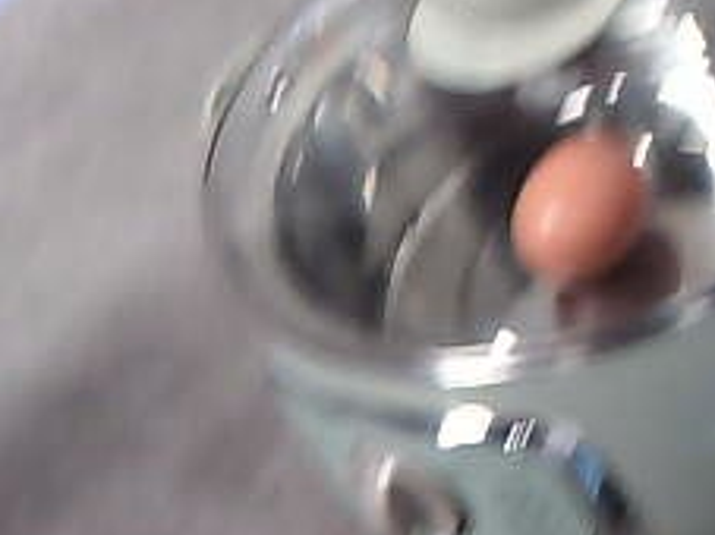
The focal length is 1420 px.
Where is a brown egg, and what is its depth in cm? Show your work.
Position in the image: (584, 202)
Edge pixels: (513, 240), (640, 177)
Apparent size = √((640 − 513)² + (240 − 177)²) = 142 px
Physical size ≈ 4.8 cm
Distance = focal length × physical size / apparent size = 1420 × 4.8 / 142 = 48.0 cm
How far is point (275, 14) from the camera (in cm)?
79.6
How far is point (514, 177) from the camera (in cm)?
52.5
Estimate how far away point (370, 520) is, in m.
0.43
